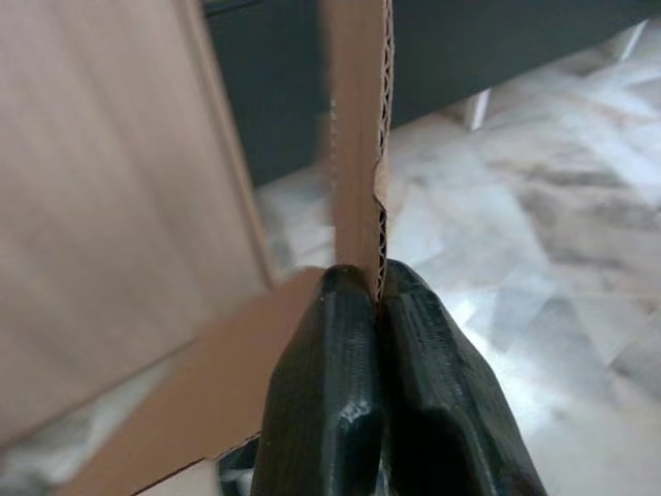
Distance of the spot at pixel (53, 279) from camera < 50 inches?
yes
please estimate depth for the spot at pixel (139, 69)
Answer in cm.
42.2
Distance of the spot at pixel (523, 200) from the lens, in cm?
104.0
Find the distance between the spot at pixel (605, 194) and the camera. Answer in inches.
40.5
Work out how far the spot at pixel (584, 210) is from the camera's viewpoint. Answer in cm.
100.6
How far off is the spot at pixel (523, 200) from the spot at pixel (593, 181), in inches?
7.8
